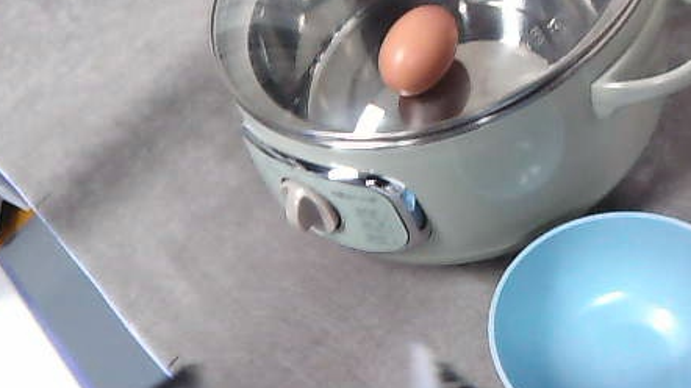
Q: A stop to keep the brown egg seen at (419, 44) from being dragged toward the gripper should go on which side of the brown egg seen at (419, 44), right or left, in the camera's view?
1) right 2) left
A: 2)
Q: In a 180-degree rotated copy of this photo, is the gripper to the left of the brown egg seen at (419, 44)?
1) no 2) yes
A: 1)
